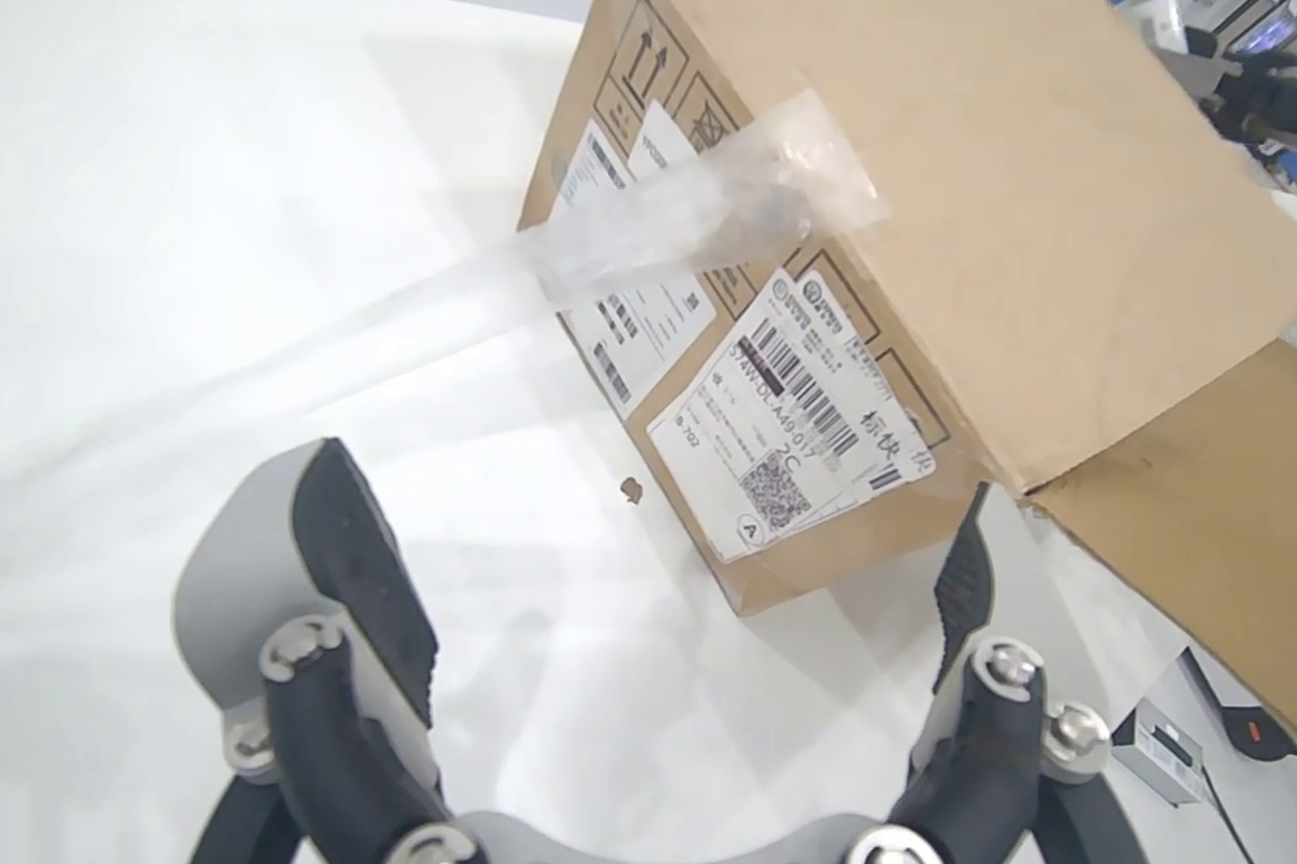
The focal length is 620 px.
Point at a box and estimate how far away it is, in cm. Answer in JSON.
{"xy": [1296, 499], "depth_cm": 20.0}
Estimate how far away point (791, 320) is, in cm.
20.6
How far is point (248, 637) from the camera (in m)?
0.08
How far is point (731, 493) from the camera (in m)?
0.27
